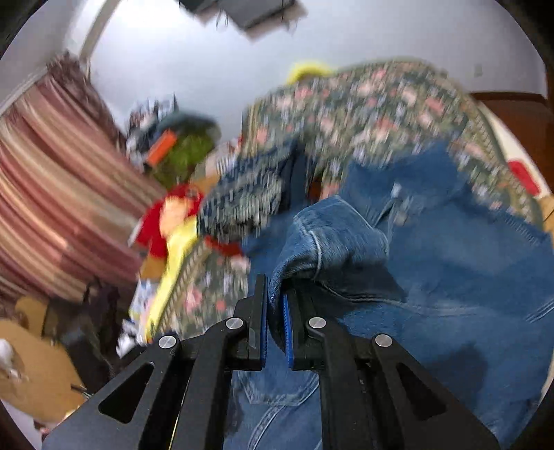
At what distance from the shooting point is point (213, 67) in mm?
1151

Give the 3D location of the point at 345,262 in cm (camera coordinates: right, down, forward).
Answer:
(4.6, 2.1, 12.5)

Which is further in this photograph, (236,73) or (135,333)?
(236,73)

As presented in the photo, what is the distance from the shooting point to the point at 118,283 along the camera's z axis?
134.0 cm

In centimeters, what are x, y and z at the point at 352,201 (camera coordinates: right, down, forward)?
(11.7, -3.9, 29.0)

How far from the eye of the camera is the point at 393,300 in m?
0.177

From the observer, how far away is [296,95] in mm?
590

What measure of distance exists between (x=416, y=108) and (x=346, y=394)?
0.533 m

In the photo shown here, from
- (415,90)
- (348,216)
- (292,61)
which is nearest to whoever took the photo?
(348,216)

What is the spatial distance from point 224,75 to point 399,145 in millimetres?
1427

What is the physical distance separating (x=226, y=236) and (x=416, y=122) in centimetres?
47.6

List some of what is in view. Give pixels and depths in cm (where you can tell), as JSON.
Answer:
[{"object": "denim sleeve", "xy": [332, 235]}, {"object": "jacket", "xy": [450, 284], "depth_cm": 16.1}, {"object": "striped curtain", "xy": [52, 194]}]

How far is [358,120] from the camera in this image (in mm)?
435

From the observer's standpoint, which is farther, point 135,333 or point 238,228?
point 135,333

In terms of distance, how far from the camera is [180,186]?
725 mm

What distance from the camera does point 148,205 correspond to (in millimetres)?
1638

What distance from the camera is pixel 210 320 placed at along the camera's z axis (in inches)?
14.22

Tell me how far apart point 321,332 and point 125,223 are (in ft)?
6.109
